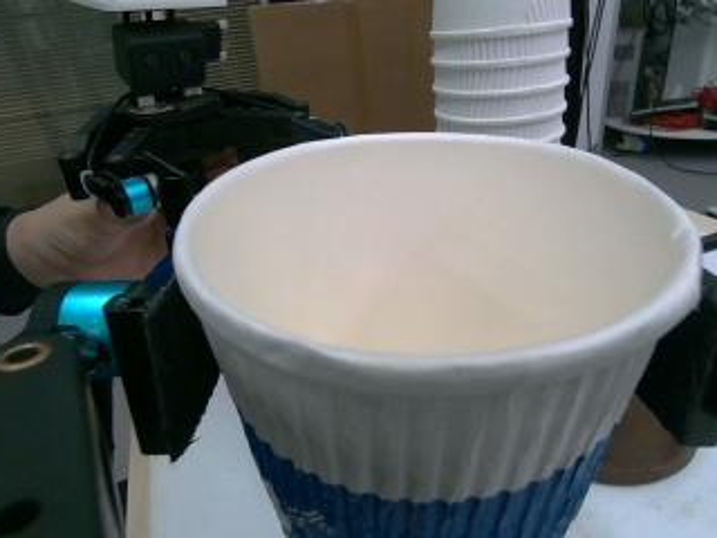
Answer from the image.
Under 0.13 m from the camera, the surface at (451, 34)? no
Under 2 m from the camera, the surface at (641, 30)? no
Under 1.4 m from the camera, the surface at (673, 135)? no
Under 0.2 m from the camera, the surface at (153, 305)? yes
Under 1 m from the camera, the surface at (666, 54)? no
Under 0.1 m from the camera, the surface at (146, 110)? no
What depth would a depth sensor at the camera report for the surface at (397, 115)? roughly 1.91 m
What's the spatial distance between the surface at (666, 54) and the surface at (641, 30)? roughly 0.20 m
